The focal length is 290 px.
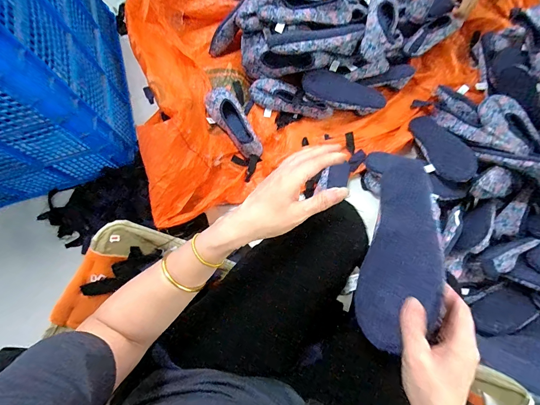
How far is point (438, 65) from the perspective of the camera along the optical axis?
97.1 centimetres

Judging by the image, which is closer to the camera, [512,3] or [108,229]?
[108,229]

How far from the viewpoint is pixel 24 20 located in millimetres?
545

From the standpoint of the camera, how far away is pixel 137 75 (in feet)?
3.373

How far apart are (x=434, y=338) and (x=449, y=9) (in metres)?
0.993

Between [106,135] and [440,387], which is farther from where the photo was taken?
[106,135]

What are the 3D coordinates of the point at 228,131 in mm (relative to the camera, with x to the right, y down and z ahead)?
(-126, -213, 888)

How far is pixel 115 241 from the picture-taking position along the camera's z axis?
43.7 cm

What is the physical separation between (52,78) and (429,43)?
1.019 meters

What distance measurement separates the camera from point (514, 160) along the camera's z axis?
699mm

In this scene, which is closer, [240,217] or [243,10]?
[240,217]

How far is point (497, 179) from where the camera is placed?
71.0 cm

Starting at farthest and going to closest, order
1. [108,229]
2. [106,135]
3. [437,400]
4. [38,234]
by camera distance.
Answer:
[38,234], [106,135], [108,229], [437,400]

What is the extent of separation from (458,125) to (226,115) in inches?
25.85

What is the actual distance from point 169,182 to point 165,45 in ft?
1.774

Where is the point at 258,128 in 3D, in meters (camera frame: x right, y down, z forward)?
(-0.035, -0.230, 0.910)

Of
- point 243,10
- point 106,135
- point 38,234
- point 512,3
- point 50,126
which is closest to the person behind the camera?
point 50,126

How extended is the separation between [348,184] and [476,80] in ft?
1.762

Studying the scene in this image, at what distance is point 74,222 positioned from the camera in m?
0.882

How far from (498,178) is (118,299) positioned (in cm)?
83.3

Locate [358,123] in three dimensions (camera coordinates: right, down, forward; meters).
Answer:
(0.280, -0.250, 0.932)

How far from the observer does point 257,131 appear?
2.986 feet

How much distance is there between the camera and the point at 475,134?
0.765 m
